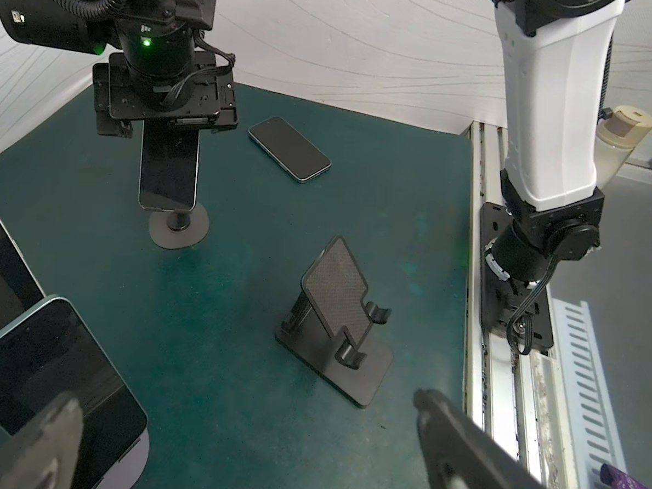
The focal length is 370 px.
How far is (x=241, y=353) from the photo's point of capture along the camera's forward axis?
39.9 cm

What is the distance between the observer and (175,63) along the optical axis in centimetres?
24.0

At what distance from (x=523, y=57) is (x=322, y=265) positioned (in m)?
0.206

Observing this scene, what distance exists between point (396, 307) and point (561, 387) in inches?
6.67

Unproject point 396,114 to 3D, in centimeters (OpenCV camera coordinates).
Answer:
(13.1, -24.2, 74.7)

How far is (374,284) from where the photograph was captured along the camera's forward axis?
1.584 feet

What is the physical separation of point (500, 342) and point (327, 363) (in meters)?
0.199

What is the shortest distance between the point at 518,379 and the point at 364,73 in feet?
1.686

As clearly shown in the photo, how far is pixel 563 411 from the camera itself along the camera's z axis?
0.437m

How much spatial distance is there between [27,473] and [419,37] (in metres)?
0.715

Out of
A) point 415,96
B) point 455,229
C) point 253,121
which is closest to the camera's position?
point 455,229

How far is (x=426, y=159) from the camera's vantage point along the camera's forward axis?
642mm

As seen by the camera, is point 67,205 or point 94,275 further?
point 67,205

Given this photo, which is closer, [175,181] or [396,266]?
[175,181]

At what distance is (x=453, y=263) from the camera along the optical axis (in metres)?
0.525

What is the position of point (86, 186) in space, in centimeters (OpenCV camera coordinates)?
(-35.7, -8.0, 48.6)

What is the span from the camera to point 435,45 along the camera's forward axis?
0.647 meters

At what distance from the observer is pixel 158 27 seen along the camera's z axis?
8.15 inches

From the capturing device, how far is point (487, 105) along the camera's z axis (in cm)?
70.3

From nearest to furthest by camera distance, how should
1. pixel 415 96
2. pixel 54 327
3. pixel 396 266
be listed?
1. pixel 54 327
2. pixel 396 266
3. pixel 415 96

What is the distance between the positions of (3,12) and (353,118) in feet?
1.864

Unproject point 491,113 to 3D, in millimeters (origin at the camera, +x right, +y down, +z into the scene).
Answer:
(284, -222, 713)

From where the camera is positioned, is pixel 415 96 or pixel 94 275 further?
pixel 415 96
